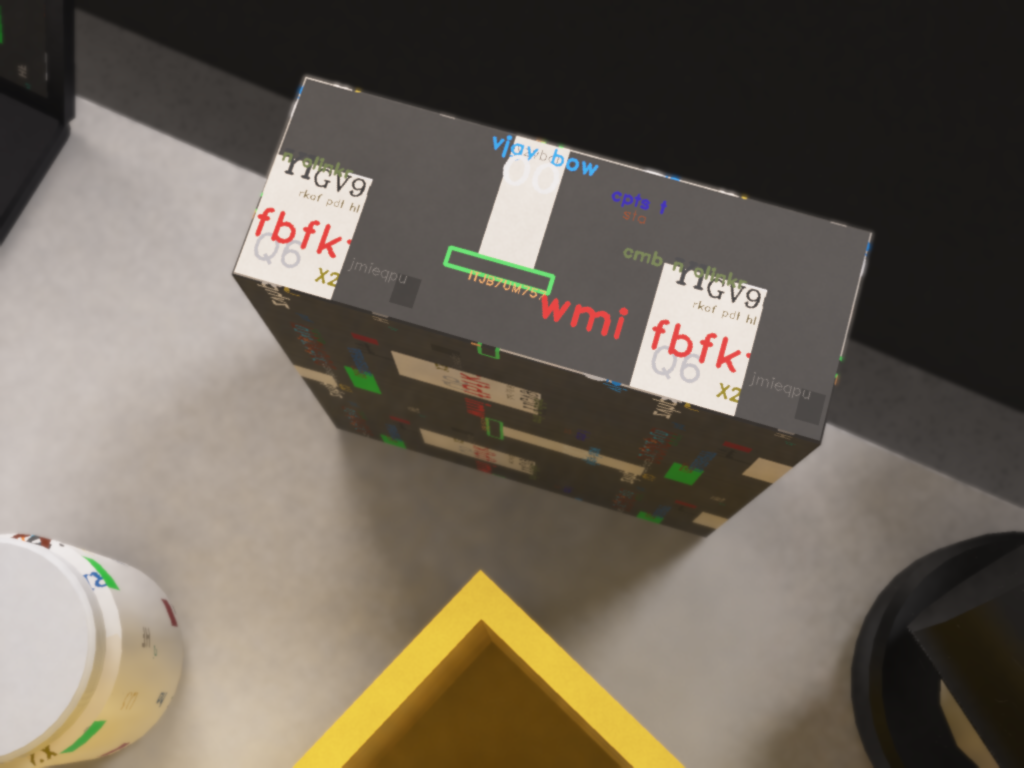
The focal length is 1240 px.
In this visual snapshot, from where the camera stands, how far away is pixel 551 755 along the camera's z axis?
1.671 ft

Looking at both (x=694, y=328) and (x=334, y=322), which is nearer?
(x=694, y=328)

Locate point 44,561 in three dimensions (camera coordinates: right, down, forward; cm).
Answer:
(-15.9, 6.0, 42.3)

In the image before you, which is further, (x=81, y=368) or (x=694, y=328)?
(x=81, y=368)

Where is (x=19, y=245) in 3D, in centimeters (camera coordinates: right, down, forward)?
(-22.4, -6.3, 56.7)

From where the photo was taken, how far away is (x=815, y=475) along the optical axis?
0.540 metres

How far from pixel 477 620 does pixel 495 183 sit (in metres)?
0.125

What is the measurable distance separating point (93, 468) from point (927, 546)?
362mm

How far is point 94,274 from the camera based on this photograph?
563 mm

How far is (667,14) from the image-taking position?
0.817m

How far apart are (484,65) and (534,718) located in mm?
629

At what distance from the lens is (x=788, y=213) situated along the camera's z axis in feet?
1.137

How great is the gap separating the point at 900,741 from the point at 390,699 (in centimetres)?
22.9

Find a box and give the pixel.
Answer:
(548,308)

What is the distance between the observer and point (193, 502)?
0.538 m

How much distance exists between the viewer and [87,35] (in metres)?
1.282

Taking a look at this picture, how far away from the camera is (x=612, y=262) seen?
343mm
